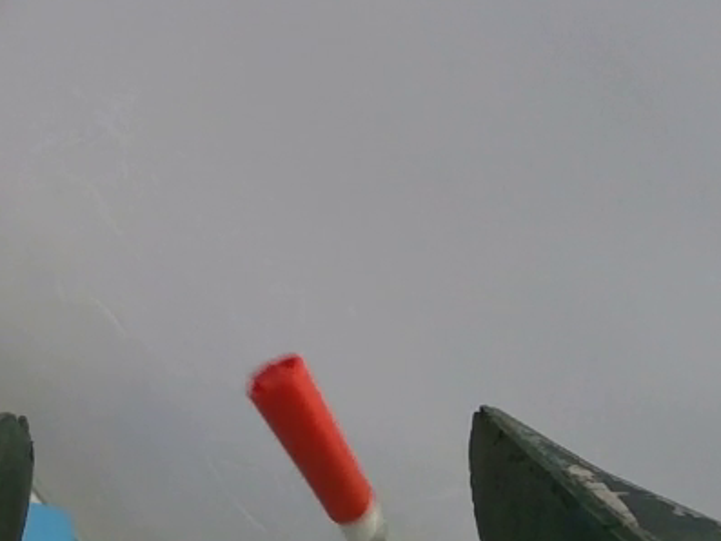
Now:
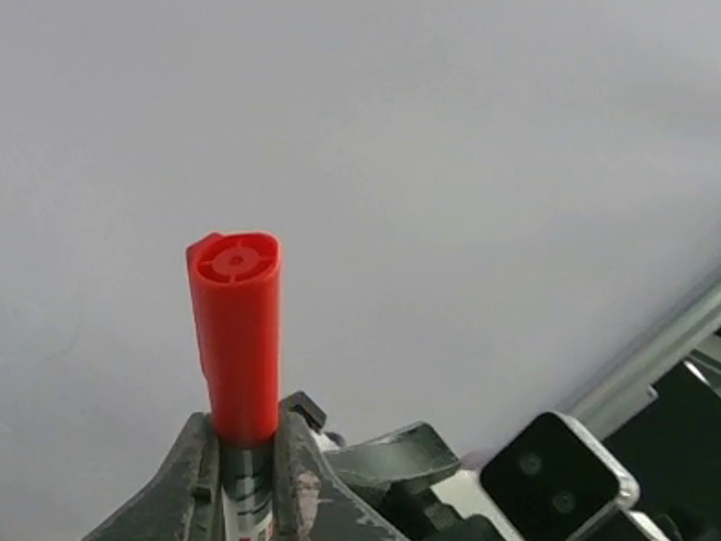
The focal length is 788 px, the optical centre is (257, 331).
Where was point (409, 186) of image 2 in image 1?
[693, 321]
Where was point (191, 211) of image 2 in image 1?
[448, 336]
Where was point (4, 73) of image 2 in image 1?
[284, 204]
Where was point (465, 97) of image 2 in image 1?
out of view
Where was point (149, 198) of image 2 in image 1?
[408, 321]
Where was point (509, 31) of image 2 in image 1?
out of view
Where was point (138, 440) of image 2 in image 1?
out of view
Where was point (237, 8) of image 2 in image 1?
[504, 140]
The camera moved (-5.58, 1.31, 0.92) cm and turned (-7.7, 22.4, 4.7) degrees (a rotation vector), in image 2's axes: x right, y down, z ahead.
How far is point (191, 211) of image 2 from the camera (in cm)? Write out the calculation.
Match in image 1: (448, 336)
Lens distortion: small
Corrected for the turn = (448, 336) rotated by (7.7, -22.4, -4.7) degrees = (131, 226)
Disparity in x = 131 - 191 = -60 px
Pixels from centre = 131 - 257 = -126 px
Depth = (focal length * move right - pixels from centre * move ahead) / disparity = (788 * (-5.58) - (-126) * 0.92) / (-60) = (-4397.04 - (-115.92)) / (-60) = -4281.12 / (-60) = 71.4 cm
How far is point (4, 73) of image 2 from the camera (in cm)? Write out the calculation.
Match in image 1: (284, 204)
Lens distortion: small
Corrected for the turn = (284, 204) rotated by (7.7, -22.4, -4.7) degrees = (-58, 89)
Disparity in x = -58 - 4 = -62 px
Pixels from centre = -58 - 257 = -315 px
Depth = (focal length * move right - pixels from centre * move ahead) / disparity = (788 * (-5.58) - (-315) * 0.92) / (-62) = (-4397.04 - (-289.8)) / (-62) = -4107.24 / (-62) = 66.2 cm
